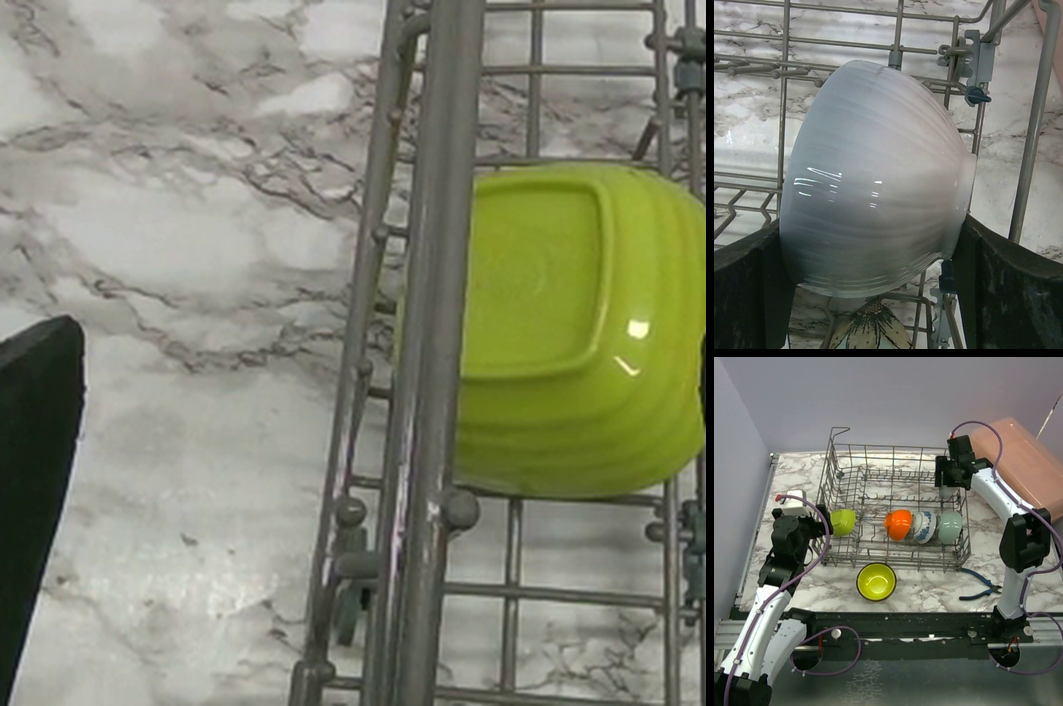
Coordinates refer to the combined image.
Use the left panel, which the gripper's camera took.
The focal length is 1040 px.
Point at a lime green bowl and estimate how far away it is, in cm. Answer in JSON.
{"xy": [574, 339], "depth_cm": 27.3}
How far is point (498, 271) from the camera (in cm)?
29.0
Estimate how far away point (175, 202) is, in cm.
39.7
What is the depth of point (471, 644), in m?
0.34
